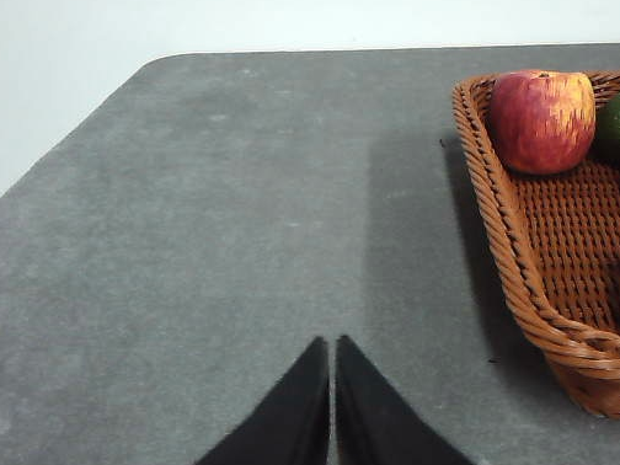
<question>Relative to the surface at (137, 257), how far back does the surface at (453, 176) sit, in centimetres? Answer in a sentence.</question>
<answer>The extra depth of the surface at (453, 176) over the surface at (137, 257) is 6.3 cm.</answer>
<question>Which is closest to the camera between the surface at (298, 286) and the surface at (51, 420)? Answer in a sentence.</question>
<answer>Between the surface at (298, 286) and the surface at (51, 420), the one more in the foreground is the surface at (51, 420).</answer>
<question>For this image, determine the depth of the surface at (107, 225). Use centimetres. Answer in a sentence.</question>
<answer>The surface at (107, 225) appears at a camera distance of 39.1 cm.</answer>
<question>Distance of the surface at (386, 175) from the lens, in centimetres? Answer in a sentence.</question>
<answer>Looking through the camera, the surface at (386, 175) is about 42.8 cm away.</answer>
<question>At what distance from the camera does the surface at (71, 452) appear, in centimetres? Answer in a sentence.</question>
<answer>The distance from the camera to the surface at (71, 452) is 24.4 cm.</answer>
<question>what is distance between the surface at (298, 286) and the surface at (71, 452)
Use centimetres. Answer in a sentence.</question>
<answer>Taking depth into account, the surface at (298, 286) and the surface at (71, 452) are 13.8 cm apart.</answer>
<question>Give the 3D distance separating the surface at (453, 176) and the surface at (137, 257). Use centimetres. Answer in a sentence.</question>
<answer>Taking depth into account, the surface at (453, 176) and the surface at (137, 257) are 23.4 cm apart.</answer>
